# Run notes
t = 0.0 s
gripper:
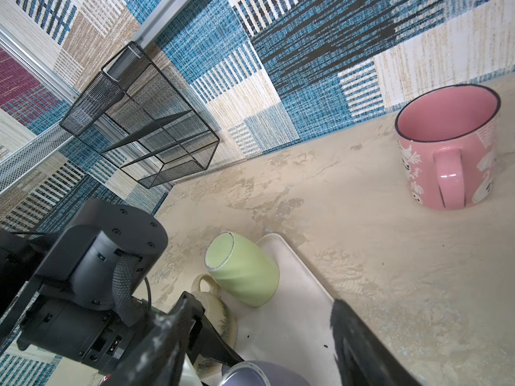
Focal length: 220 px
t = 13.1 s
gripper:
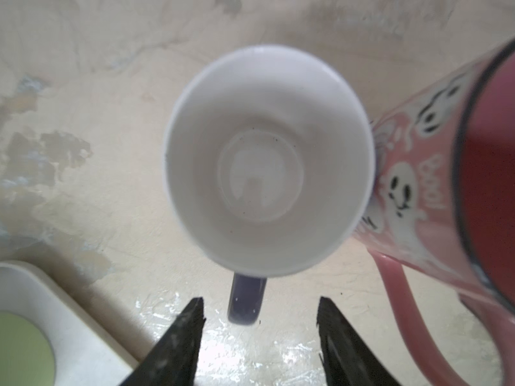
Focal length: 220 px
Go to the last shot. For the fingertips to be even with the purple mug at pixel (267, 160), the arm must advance 10 cm.
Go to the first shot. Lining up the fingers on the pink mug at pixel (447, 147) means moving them 19 cm to the right and 3 cm up.
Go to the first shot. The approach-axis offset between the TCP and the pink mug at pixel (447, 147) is 14 cm.
